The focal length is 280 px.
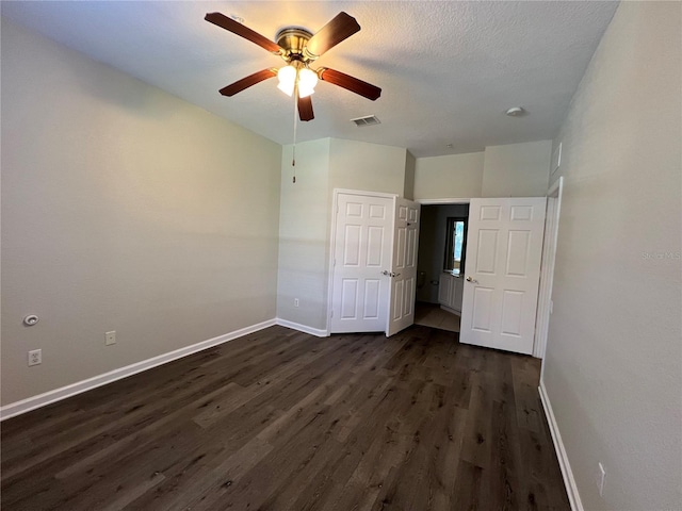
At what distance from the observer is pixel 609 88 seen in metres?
1.56

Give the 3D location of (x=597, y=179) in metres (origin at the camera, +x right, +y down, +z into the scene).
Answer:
(1.48, -0.44, 1.62)

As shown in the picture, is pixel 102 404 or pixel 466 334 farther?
pixel 466 334

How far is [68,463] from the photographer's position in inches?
66.7

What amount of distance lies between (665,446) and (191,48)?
322 cm

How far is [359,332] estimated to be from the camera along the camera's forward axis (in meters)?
4.14

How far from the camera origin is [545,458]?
189cm

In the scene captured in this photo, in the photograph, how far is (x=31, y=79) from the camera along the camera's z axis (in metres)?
2.01

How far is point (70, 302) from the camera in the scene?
230 centimetres

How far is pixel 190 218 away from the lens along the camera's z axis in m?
3.12

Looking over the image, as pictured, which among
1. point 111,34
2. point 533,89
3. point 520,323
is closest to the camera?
point 111,34

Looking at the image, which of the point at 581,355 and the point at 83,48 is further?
the point at 83,48

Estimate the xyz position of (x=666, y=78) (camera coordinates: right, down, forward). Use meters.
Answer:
(1.17, -0.64, 1.01)

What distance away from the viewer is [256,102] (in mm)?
2863

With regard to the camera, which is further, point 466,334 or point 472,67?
point 466,334

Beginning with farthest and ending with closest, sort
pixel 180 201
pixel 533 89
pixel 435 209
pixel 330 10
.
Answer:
1. pixel 435 209
2. pixel 180 201
3. pixel 533 89
4. pixel 330 10

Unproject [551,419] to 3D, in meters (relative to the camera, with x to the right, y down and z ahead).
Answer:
(1.64, 1.28, 2.19)

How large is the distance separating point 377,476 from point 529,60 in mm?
2959

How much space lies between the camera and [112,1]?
1680 mm

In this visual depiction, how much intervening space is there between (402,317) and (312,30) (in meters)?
3.69

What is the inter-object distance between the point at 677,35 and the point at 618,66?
0.61m

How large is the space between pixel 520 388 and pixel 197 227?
12.5ft

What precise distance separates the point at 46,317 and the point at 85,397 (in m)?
0.73
